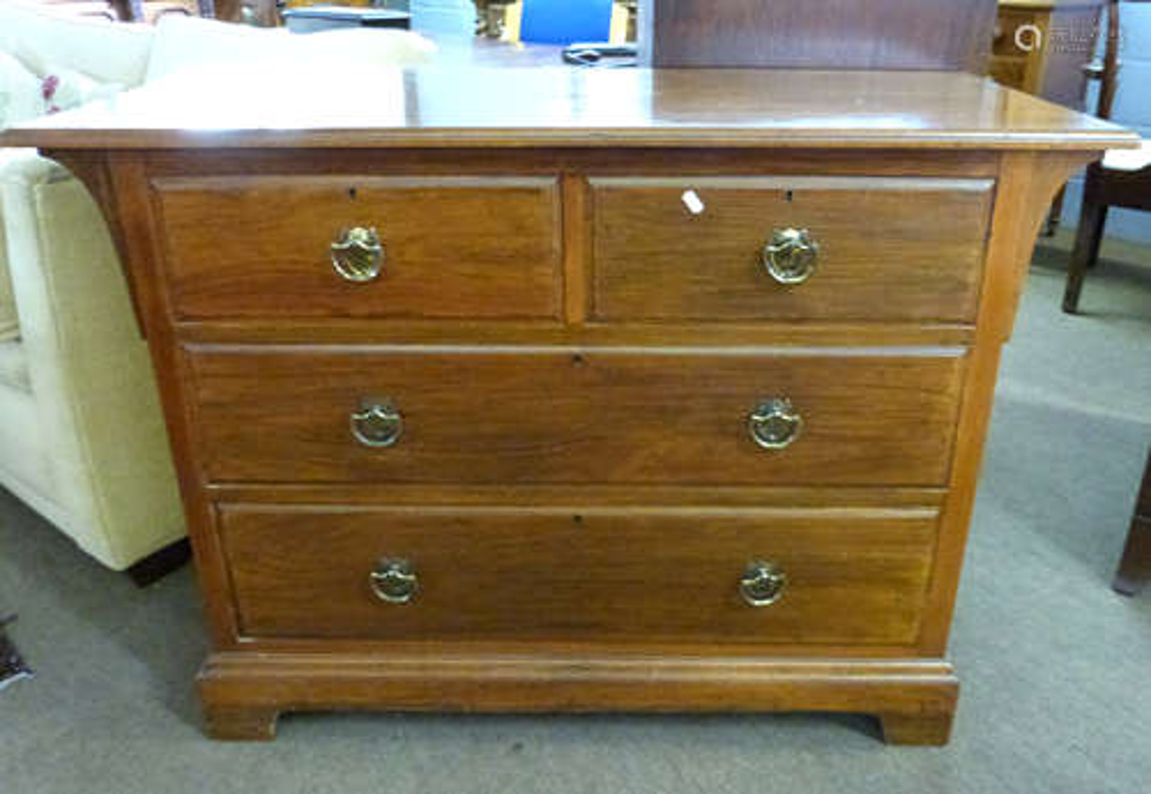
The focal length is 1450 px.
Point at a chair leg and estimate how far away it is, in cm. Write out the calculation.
Location: (1085, 252)
Edge pixels: (1069, 314), (1096, 205)
Apparent size = sqrt((1096 - 1069)^2 + (314 - 205)^2) = 112 px
Actual size: about 30.0 cm
Distance = focal length * actual size / apparent size = 1450 * 30.0 / 112 = 388.4 cm
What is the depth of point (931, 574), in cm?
225.2
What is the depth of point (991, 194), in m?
2.042
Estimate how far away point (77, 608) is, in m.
2.665
